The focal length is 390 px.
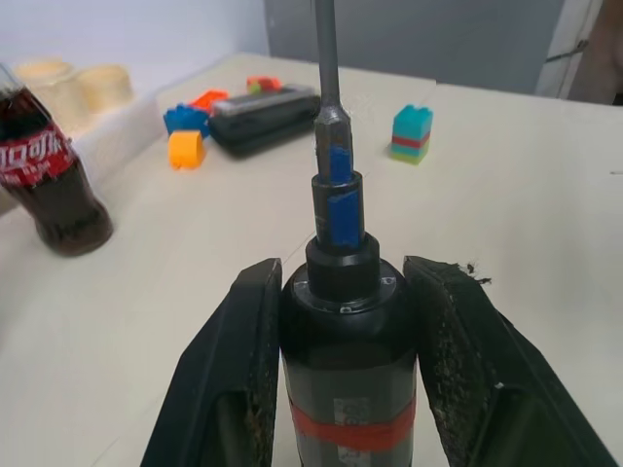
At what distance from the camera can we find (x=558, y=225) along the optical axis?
13.08 inches

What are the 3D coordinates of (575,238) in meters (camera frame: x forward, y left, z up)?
(0.319, -0.219, 0.001)

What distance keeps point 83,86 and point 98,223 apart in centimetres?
18.9

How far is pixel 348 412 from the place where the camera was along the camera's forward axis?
8.4 cm

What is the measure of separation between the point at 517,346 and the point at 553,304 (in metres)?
0.256

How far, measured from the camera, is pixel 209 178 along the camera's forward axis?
427mm

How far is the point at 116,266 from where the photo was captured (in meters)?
0.332

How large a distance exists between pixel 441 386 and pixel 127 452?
0.701ft

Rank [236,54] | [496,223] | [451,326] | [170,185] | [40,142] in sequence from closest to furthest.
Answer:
[451,326] < [40,142] < [496,223] < [170,185] < [236,54]

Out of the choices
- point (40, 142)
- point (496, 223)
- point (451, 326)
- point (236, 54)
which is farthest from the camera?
point (236, 54)

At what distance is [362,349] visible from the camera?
0.078 m

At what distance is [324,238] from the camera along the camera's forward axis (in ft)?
0.266

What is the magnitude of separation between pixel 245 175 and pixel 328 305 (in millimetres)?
364

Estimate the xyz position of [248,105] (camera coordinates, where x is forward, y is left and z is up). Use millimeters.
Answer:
(484, 80, 168)

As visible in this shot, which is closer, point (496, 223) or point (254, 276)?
point (254, 276)

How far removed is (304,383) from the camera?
86 mm

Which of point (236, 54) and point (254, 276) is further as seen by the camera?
point (236, 54)

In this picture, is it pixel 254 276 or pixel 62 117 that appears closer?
pixel 254 276

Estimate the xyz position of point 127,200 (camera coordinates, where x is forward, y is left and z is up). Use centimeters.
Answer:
(40.4, 19.5, 4.1)

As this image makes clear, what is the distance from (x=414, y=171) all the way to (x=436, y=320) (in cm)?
35.4

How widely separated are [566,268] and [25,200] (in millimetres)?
426

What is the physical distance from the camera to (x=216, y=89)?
62.8 cm

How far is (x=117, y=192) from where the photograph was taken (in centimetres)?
41.8
